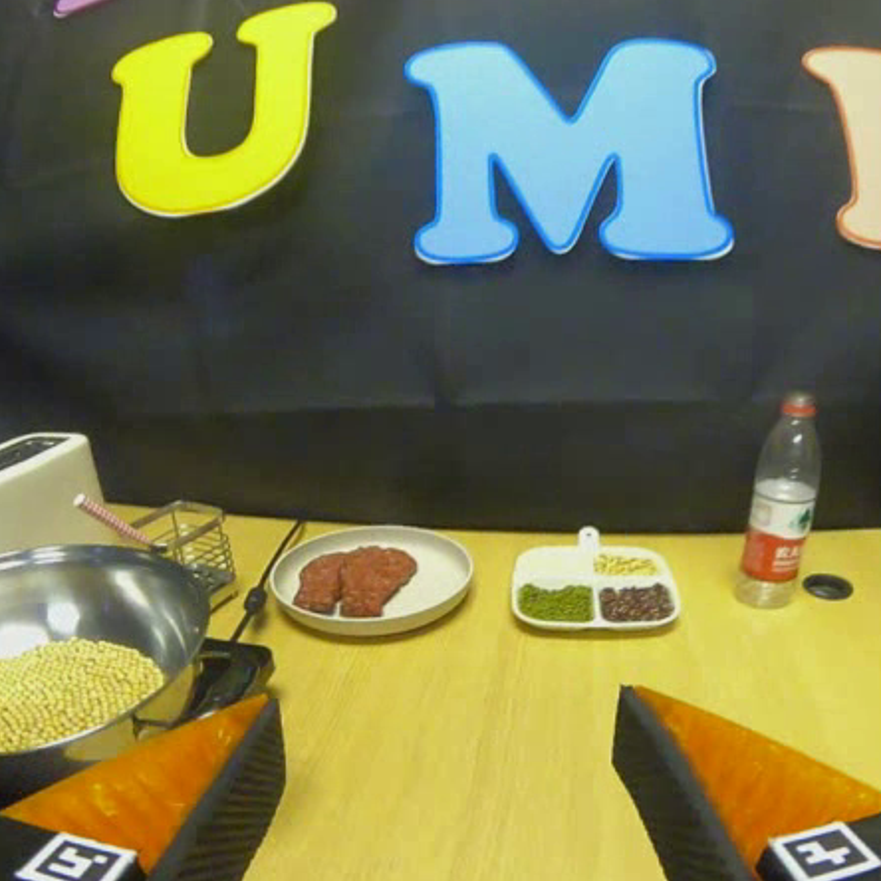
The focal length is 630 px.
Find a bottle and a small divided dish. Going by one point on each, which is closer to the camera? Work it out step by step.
Bottle: at (792, 451), depth ≈ 51.8 cm
Small divided dish: at (570, 564), depth ≈ 65.5 cm
Depths: 51.8 < 65.5
Closer: bottle
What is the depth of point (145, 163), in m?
0.720
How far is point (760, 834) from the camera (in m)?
0.076
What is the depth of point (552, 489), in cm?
75.2
